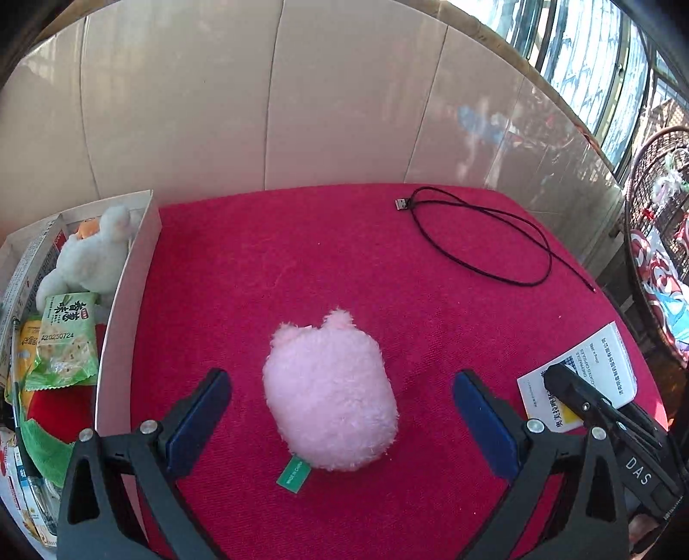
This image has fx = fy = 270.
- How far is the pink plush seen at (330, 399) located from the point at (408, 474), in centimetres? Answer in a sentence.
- As the crow flies, the pink plush seen at (330, 399) to the point at (408, 474) is 7.3 cm.
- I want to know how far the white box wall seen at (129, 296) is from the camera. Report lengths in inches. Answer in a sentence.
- Seen from the camera, the white box wall seen at (129, 296) lies at a depth of 5.2 in.
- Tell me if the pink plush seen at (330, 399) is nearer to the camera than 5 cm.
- no
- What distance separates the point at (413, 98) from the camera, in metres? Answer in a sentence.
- The point at (413, 98) appears at a camera distance of 0.253 m.
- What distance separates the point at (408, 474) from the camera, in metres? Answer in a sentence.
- The point at (408, 474) has a depth from the camera of 0.119 m.
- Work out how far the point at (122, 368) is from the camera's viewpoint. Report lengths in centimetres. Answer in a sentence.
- Along the camera's viewing axis, the point at (122, 368) is 10.9 cm out.
